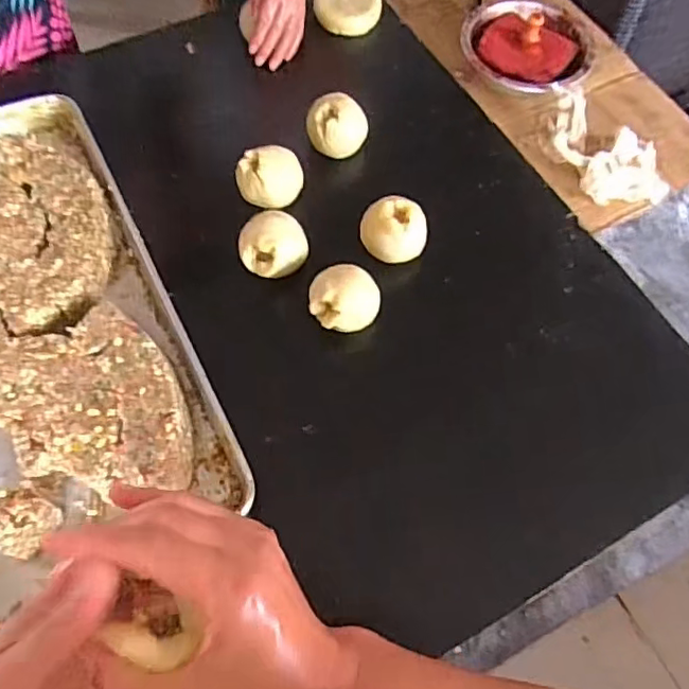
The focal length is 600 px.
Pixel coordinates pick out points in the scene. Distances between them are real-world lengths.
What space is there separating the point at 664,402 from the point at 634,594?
809 mm

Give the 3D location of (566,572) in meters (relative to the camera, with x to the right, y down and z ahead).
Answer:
(0.222, 0.228, 0.599)

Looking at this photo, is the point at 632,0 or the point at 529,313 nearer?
the point at 529,313

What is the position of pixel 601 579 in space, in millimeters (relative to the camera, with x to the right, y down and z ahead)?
(256, 234, 599)

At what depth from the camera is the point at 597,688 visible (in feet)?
3.846

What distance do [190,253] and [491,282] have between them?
383 millimetres

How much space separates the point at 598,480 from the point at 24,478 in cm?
56.7

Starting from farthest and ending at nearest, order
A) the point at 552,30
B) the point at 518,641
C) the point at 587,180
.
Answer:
the point at 552,30
the point at 587,180
the point at 518,641

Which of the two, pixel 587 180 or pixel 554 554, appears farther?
pixel 587 180

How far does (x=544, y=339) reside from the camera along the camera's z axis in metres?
0.691

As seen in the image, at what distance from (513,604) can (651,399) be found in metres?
0.268

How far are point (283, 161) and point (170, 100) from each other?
307 mm

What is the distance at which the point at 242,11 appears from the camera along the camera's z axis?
0.859m

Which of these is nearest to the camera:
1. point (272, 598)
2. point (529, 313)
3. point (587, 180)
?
point (272, 598)

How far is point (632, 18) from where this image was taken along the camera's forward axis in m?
0.943

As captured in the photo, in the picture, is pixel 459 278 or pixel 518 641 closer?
pixel 518 641

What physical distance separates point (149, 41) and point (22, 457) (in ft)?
2.105

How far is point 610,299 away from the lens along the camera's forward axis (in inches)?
27.91

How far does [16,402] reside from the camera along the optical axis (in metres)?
0.588

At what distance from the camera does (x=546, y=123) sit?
833 mm

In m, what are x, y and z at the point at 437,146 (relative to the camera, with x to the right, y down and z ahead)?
(0.124, -0.264, 0.803)

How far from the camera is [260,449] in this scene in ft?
2.136

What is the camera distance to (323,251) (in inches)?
28.64
